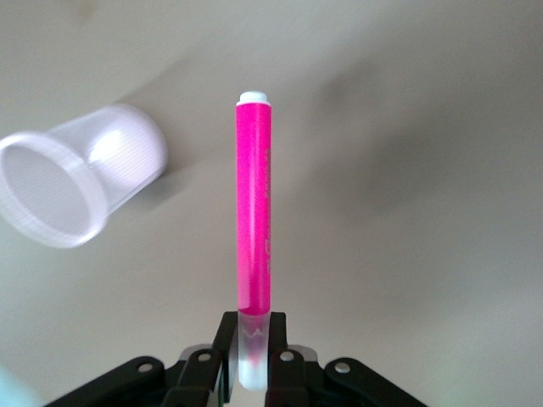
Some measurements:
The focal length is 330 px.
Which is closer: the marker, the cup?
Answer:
The marker.
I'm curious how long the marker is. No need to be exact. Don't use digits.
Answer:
One hundred twenty-seven millimetres.
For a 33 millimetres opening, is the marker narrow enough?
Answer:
Yes.
